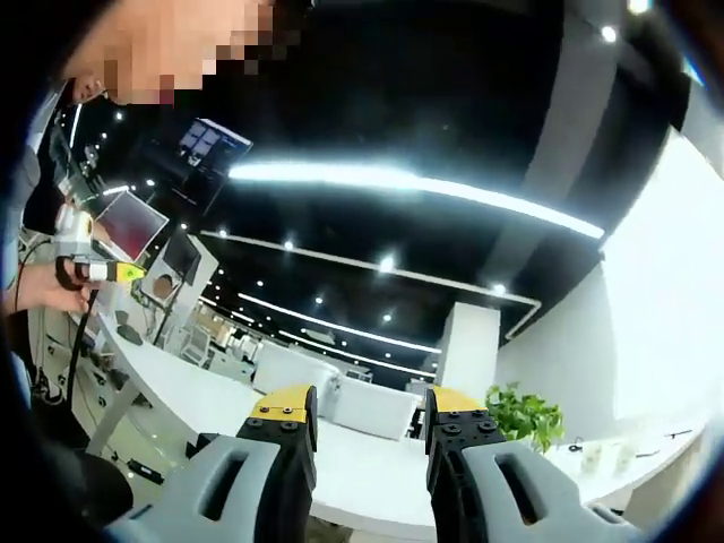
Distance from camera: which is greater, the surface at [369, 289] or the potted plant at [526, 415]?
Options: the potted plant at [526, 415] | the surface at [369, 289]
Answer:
the surface at [369, 289]
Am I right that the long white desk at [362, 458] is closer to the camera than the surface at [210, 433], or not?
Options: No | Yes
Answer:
No
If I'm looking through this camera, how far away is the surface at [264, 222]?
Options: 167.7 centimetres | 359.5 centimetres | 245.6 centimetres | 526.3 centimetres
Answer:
359.5 centimetres
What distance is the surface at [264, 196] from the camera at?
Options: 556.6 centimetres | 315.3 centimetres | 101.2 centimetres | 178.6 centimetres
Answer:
315.3 centimetres
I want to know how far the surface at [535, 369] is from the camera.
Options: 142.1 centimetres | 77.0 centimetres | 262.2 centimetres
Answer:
262.2 centimetres
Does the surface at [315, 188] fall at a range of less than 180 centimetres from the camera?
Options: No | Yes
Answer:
No
